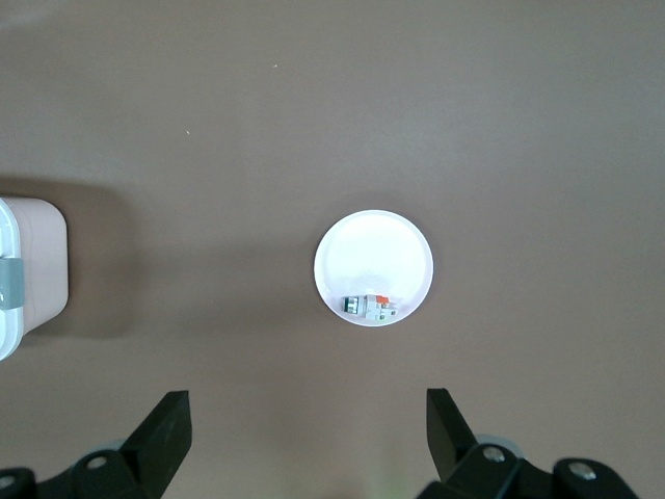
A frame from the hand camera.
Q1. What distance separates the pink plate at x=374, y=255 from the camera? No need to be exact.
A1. 64 cm

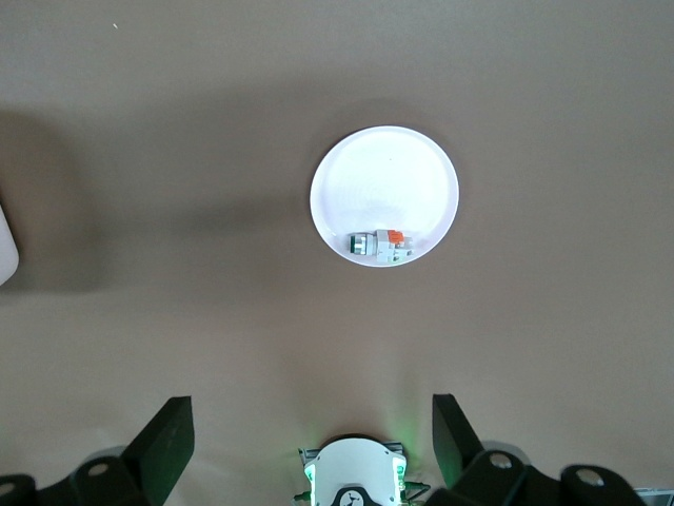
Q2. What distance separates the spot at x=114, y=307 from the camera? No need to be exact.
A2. 60 cm

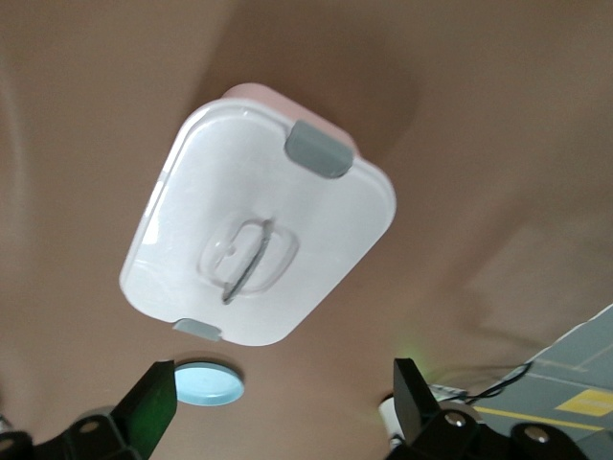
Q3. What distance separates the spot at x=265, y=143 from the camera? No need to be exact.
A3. 34 cm

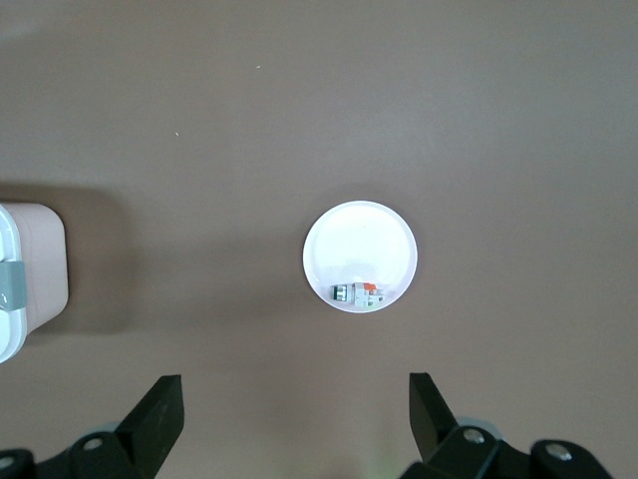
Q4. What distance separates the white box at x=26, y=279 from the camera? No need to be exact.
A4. 52 cm

